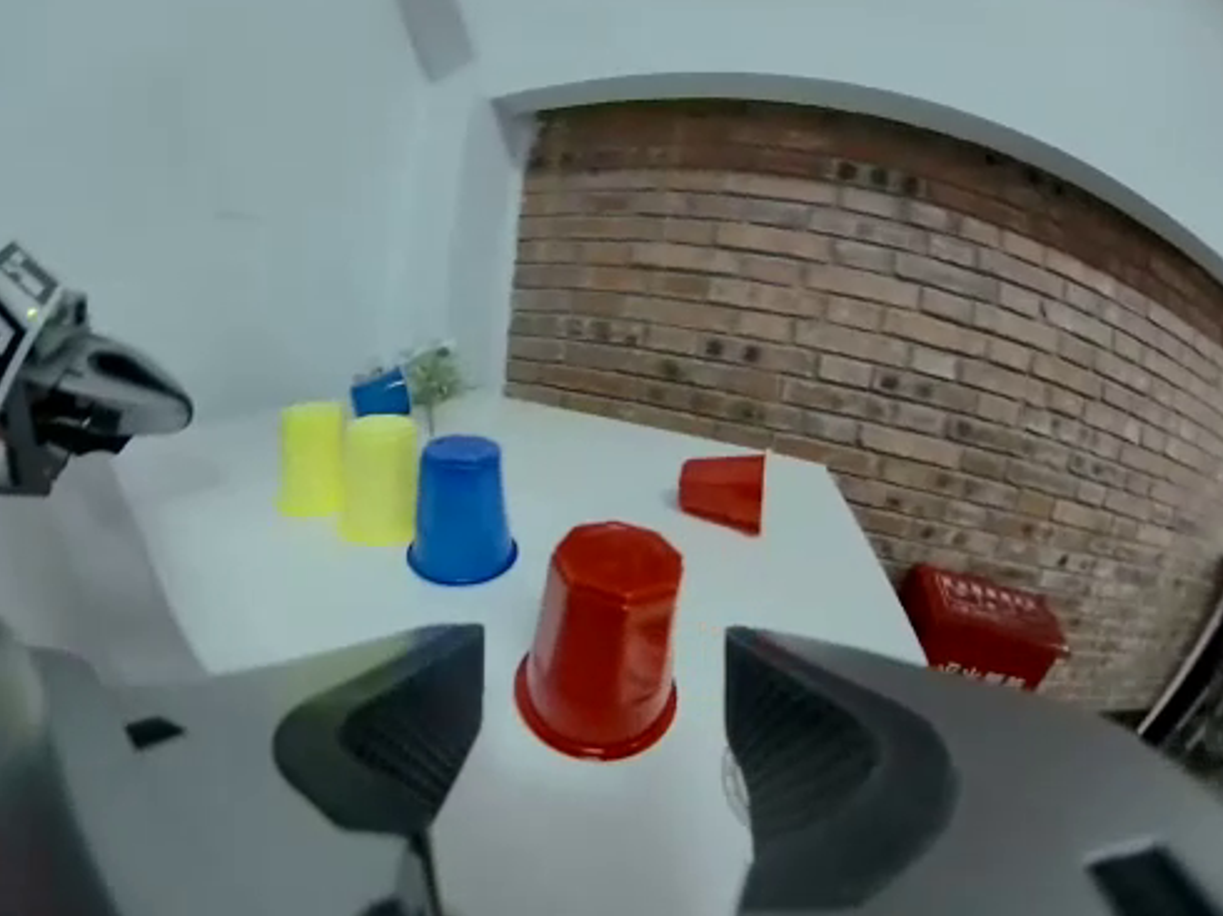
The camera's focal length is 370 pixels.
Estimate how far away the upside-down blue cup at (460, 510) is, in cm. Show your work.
Actual size ≈ 5.1 cm
Edge pixels: (418, 510), (505, 510)
Size in the image = 505 − 418 = 87 px
Depth = focal length × actual size / size in the image = 370 × 5.1 / 87 = 21.7 cm
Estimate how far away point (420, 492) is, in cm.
20.5
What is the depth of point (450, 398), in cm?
65.0
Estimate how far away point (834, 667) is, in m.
0.063
